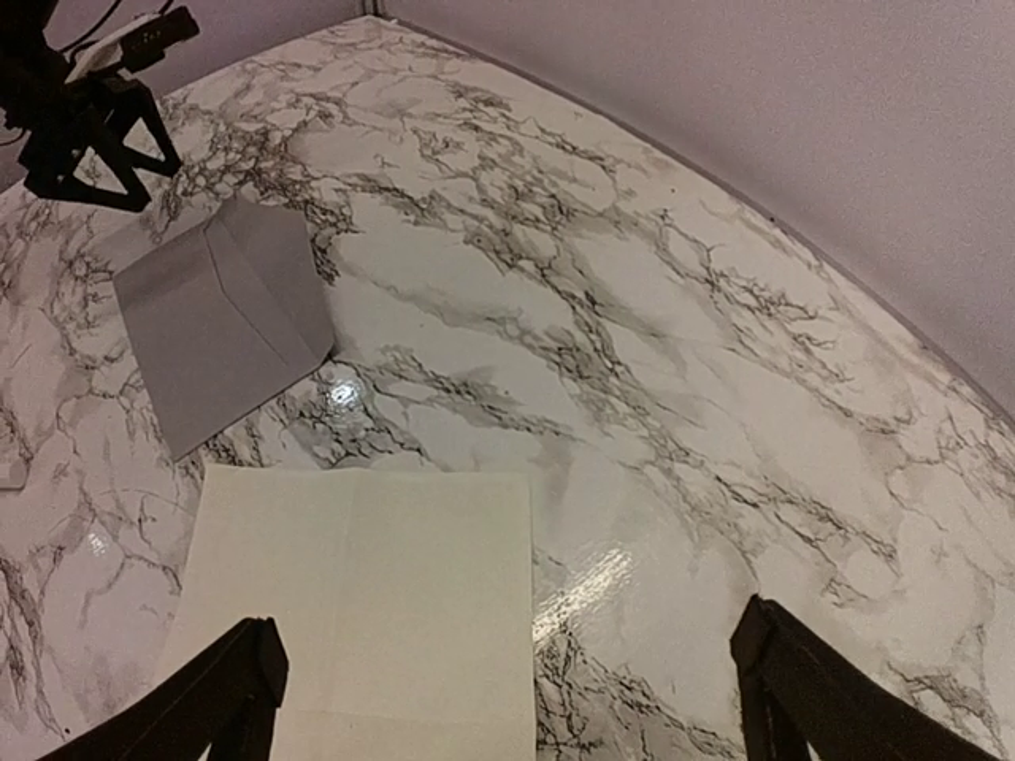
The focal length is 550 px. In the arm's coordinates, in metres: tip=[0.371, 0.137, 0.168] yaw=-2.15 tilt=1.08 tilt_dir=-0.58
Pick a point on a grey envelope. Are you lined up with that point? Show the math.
Grey envelope: pixel (224, 308)
Where the gripper would land, going straight down: (495, 694)
Error right in the picture ≈ -0.195 m
Error up in the picture ≈ 0.241 m
Picture right, in the arm's axes = (cos(yaw), sin(yaw)) = (cos(-2.15), sin(-2.15)) = (-0.547, -0.837)
Picture up, in the arm's axes = (-sin(yaw), cos(yaw)) = (0.837, -0.547)
Move = error right × picture right + error up × picture up = -0.195 × (-0.547, -0.837) + 0.241 × (0.837, -0.547) = (0.308, 0.031) m
Goal = tip + move = (0.371, 0.137) + (0.308, 0.031) = (0.679, 0.168) m
Length of the move = √(0.308² + 0.031²) = 0.310 m
Lined up (within 0.02 m)? 0.310 ≥ 0.02, so no
